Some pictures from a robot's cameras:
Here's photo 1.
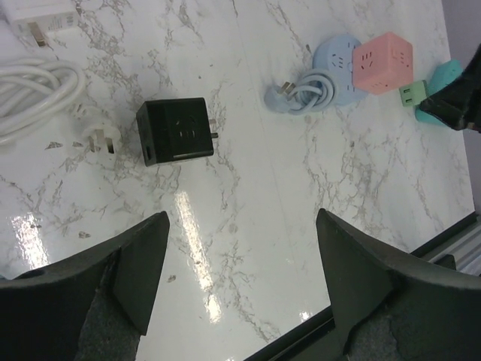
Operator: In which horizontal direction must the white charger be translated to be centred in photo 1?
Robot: right
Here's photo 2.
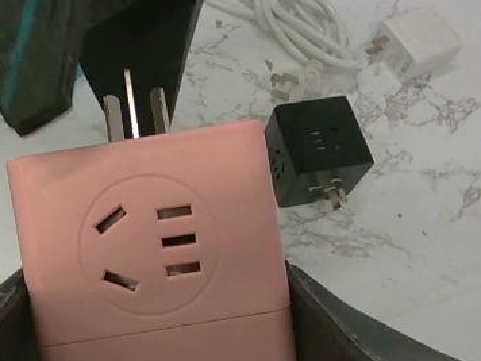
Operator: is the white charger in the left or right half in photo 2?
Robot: right
